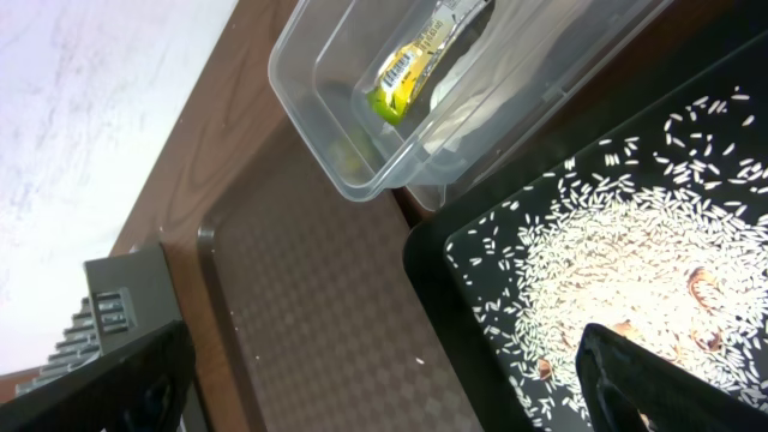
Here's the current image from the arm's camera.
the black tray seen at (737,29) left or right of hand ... right
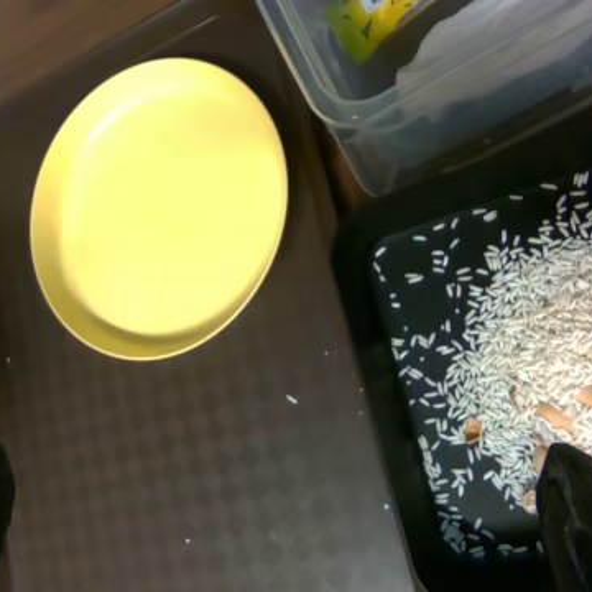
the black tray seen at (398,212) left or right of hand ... right
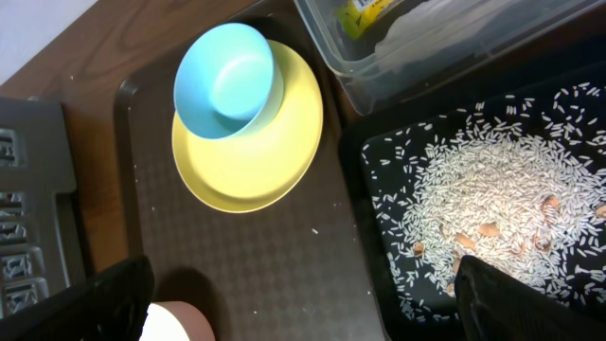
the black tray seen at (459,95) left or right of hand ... right
